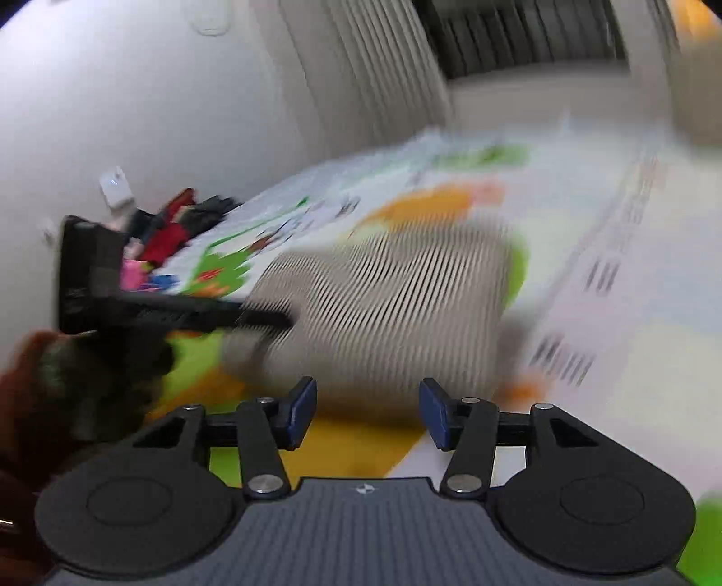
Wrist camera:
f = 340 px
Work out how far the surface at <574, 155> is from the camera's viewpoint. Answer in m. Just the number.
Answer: 0.591
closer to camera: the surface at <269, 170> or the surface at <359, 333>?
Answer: surface at <359, 333>
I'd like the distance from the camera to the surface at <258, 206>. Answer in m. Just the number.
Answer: 1.229
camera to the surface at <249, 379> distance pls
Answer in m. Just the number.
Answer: 0.229
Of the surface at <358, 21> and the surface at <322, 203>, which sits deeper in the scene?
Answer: surface at <358, 21>
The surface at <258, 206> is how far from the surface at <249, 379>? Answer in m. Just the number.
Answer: 1.145
